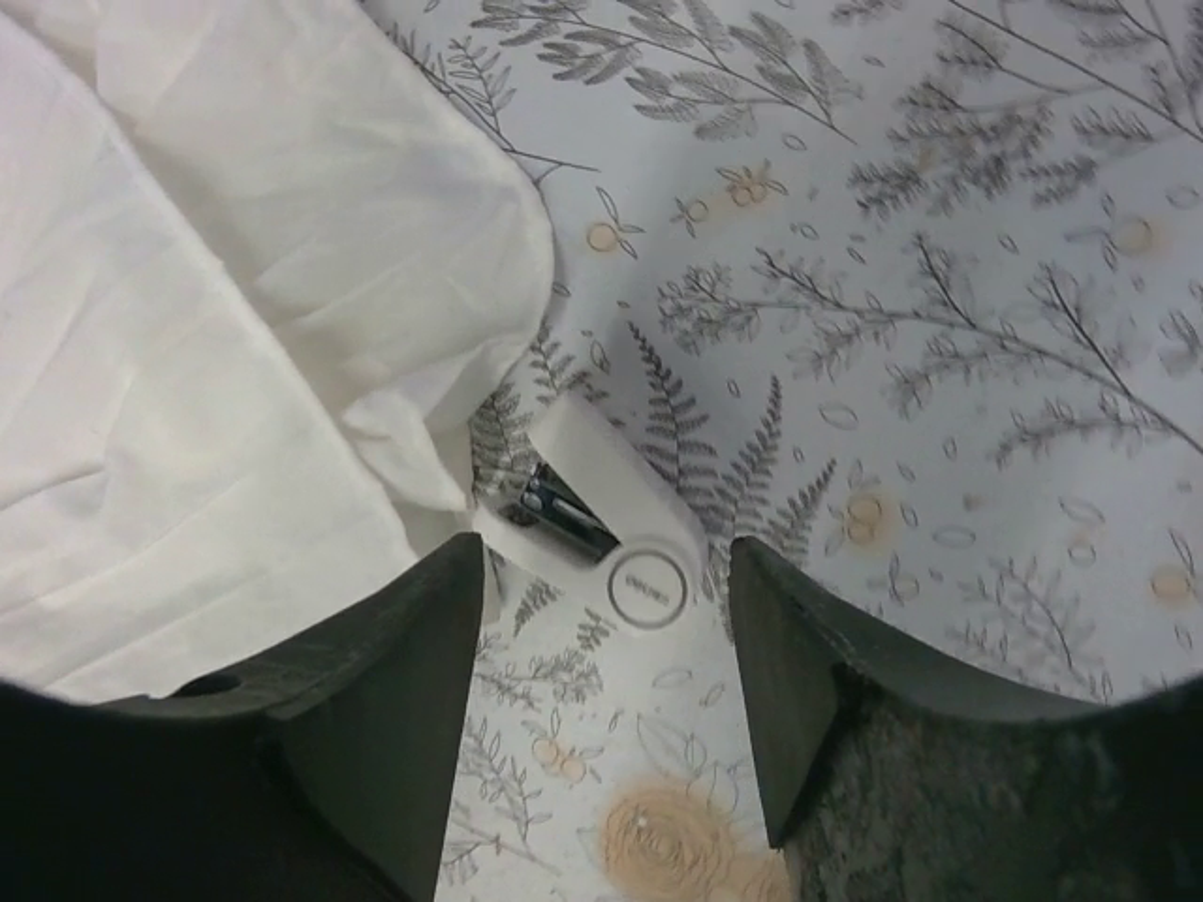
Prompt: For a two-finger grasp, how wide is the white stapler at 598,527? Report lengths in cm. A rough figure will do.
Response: 5cm

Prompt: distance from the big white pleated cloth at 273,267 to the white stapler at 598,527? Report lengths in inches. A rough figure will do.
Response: 4in

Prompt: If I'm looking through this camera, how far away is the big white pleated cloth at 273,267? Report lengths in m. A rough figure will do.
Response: 0.20m

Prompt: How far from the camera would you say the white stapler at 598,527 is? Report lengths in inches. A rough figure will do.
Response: 8in

